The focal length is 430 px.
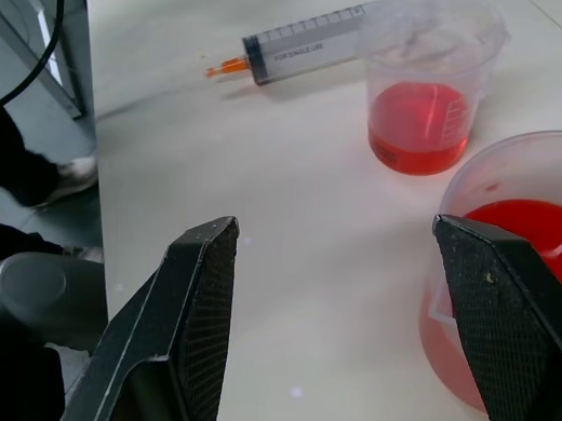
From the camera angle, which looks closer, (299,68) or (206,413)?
(206,413)

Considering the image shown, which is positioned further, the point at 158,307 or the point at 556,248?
the point at 556,248

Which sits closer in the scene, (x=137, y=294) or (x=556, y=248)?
(x=137, y=294)

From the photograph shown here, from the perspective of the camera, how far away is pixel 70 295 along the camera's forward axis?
16.90 inches

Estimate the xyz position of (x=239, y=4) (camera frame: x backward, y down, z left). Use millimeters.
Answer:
(-407, -199, 40)

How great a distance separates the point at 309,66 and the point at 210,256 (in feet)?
0.948

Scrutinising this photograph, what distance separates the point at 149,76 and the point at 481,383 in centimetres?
36.2

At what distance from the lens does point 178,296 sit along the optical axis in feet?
0.219

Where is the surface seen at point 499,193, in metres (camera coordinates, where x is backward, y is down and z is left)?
(-0.179, -0.007, -0.095)

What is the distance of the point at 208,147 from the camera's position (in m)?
0.317

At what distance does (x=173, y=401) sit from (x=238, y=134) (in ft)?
0.892

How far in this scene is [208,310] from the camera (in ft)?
0.241

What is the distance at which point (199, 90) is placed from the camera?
0.352 m

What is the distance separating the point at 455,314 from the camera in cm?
9.3

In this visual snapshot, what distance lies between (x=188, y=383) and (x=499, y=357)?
2.02 inches

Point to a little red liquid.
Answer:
(420,124)

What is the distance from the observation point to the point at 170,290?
6.8 centimetres

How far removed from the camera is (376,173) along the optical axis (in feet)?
0.928
